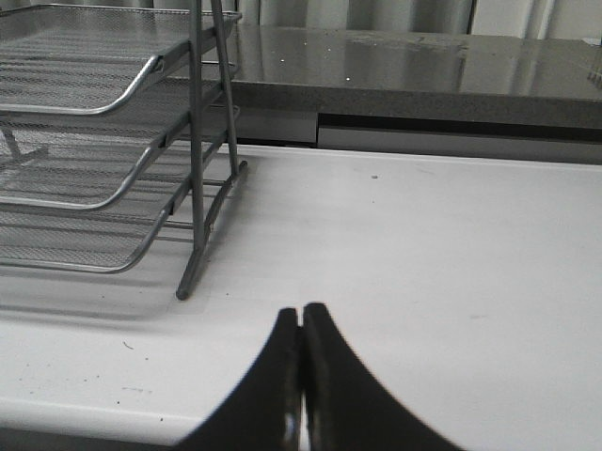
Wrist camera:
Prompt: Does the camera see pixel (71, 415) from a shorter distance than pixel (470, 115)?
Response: yes

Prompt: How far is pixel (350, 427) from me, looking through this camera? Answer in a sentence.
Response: The distance between the camera and pixel (350, 427) comes out to 6.4 cm.

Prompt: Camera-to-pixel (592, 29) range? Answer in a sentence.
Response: The estimated depth of pixel (592, 29) from the camera is 102.6 cm.

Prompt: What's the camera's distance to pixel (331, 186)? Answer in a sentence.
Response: Measured from the camera, pixel (331, 186) is 58.4 cm away.

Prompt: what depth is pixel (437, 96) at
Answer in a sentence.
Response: The camera is separated from pixel (437, 96) by 62.6 cm.

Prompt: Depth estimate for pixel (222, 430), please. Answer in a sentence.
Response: Pixel (222, 430) is at a depth of 6.5 cm.

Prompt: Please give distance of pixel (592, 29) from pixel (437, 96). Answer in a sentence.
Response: A string stretched from pixel (592, 29) to pixel (437, 96) would measure 65.7 cm.

